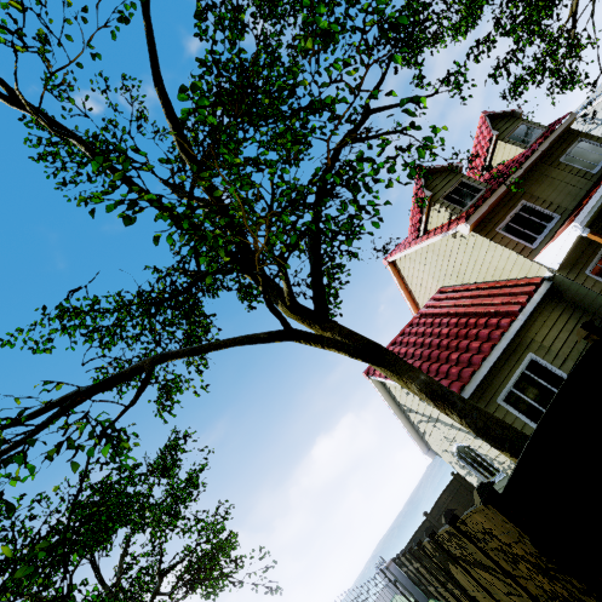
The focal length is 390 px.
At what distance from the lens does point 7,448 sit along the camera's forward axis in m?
6.70

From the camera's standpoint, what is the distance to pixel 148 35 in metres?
9.74

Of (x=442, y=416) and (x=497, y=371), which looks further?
(x=442, y=416)

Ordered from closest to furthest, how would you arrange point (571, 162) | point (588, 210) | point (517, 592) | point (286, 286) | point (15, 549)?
1. point (15, 549)
2. point (517, 592)
3. point (286, 286)
4. point (588, 210)
5. point (571, 162)

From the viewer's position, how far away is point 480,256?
13716mm

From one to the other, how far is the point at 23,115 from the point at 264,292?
955 cm

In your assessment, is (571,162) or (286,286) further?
(571,162)

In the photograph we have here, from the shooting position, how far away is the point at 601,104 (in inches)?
970

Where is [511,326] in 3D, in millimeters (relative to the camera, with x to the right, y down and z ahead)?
(6413, 733, 11457)

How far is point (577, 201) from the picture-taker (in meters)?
13.3

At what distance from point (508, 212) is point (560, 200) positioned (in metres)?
2.04

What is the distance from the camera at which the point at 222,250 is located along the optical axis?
657 cm

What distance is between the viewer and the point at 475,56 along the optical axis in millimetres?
12014

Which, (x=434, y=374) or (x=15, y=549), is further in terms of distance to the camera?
(x=434, y=374)

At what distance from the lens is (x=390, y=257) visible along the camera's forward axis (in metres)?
17.5

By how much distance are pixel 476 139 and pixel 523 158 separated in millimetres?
3755

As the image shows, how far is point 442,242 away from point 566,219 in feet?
13.5

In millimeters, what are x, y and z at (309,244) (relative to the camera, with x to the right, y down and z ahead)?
(262, -1550, 10212)

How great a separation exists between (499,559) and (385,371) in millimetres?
3793

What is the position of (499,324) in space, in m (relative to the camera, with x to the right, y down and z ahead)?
(6.20, 0.68, 11.76)

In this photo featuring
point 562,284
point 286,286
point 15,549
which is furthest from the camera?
point 562,284

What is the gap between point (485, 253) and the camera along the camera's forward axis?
13.4m

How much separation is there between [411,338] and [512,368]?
3984 mm
